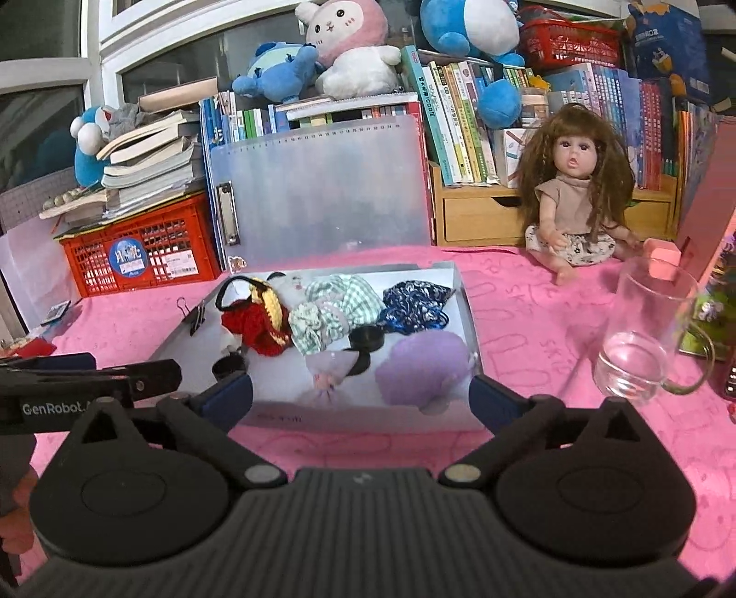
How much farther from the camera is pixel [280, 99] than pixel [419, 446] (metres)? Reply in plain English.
The offset in depth of pixel [280, 99] relative to pixel [419, 446] is 0.283m.

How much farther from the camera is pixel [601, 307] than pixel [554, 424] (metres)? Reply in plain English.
The offset in depth of pixel [601, 307] relative to pixel [554, 424] is 0.255m.

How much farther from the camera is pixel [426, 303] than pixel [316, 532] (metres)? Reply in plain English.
The offset in depth of pixel [426, 303] relative to pixel [316, 532] is 0.296m.

